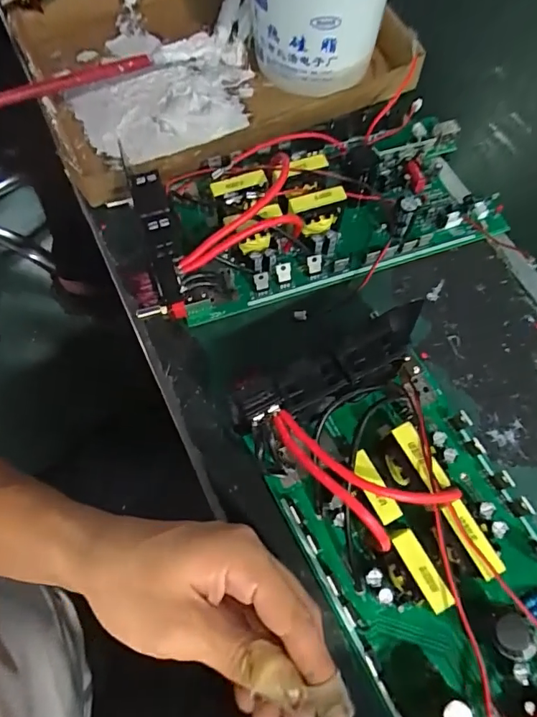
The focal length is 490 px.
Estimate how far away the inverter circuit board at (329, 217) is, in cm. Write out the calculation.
Endpoints: (137, 303), (507, 224)
True size ≈ 28.0 cm
Size in the image = √((507 − 137)² + (303 − 224)²) = 378 px
Depth = focal length × true size / size in the image = 490 × 28.0 / 378 = 36.3 cm
